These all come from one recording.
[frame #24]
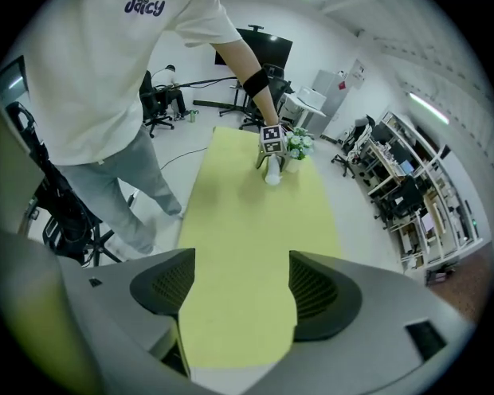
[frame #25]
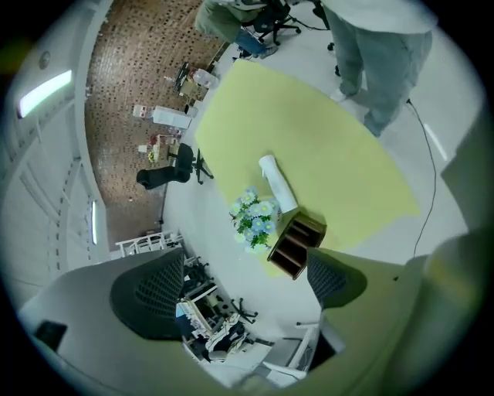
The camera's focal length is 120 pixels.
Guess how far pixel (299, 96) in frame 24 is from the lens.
Approximately 1.67 metres.
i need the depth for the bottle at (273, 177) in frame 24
Somewhere near 0.47 metres.
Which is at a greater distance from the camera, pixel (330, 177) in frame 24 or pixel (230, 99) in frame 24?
Pixel (230, 99) in frame 24 sits farther back.
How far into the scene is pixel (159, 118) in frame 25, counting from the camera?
Estimated at 1.83 metres.
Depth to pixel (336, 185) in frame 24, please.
About 1.85 metres.
